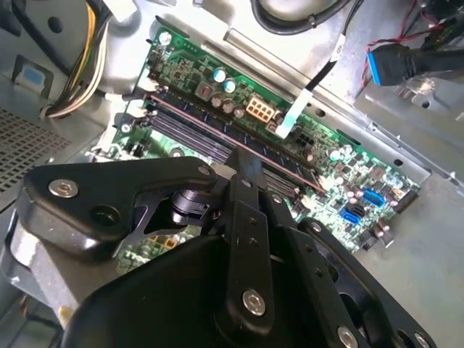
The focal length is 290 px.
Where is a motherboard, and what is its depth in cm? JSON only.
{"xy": [200, 109], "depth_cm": 20.0}
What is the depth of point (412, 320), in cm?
8.7
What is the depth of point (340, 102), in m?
0.22
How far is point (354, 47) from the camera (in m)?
0.20
